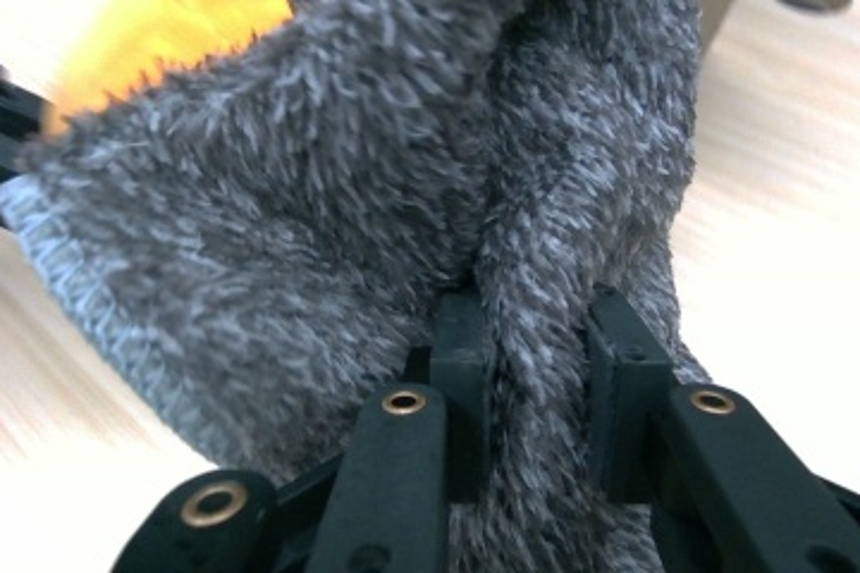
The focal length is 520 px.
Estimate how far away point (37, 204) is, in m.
0.077
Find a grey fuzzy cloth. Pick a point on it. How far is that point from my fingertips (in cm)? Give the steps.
Where the fingertips would meet: at (522, 316), depth ≈ 11.2 cm
Grey fuzzy cloth: at (338, 201), depth ≈ 8.6 cm
Ahead = object depth - fingertip depth = 8.6 - 11.2 = -2.6 cm
Right of the fingertips ≈ -3.3 cm
Down from the fingertips ≈ -2.0 cm
Total distance = √(ahead² + right² + down²) = √((-2.6)² + (-3.3)² + (-2.0)²) = 4.7 cm
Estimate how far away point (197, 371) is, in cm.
8.0
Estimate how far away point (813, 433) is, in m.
0.178
